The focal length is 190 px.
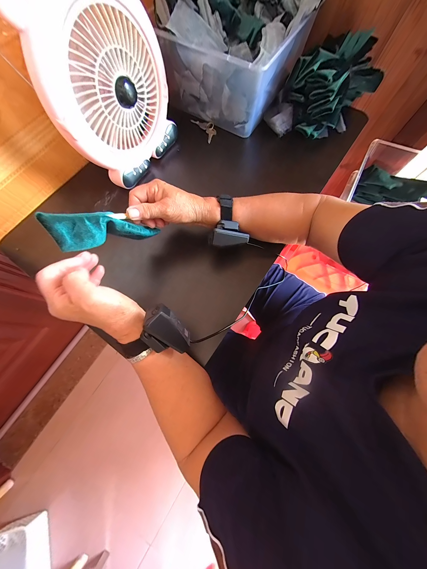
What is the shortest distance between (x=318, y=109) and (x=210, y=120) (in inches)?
9.92

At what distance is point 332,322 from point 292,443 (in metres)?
0.145

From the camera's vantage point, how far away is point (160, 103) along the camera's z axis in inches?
16.09

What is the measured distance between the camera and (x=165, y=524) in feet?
2.922

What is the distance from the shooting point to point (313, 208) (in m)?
0.326

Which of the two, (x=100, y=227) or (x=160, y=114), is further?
(x=160, y=114)

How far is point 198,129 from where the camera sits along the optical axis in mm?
496

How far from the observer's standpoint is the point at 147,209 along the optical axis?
29.3 centimetres

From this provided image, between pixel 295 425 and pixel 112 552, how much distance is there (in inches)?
50.90

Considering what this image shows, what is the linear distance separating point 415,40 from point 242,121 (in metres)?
0.429

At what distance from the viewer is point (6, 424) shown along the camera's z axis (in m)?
0.965

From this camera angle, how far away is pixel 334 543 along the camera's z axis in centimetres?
11.7

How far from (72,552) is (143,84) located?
1.645 m

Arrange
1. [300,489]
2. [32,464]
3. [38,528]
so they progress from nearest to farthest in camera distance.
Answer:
[300,489] < [38,528] < [32,464]

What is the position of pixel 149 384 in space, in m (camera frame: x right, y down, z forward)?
(-0.085, 0.133, 0.257)

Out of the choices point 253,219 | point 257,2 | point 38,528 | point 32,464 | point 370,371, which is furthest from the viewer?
point 32,464

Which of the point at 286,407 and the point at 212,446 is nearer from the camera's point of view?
the point at 286,407

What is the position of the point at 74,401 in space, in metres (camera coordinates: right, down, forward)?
(-0.728, 0.610, 1.014)

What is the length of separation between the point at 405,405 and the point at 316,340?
3.90 inches

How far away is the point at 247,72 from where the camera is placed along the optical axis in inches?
13.81

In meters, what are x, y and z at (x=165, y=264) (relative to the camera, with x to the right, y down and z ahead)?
(-0.106, -0.045, 0.429)

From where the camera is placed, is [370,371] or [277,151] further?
[277,151]

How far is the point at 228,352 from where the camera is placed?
48.5 cm
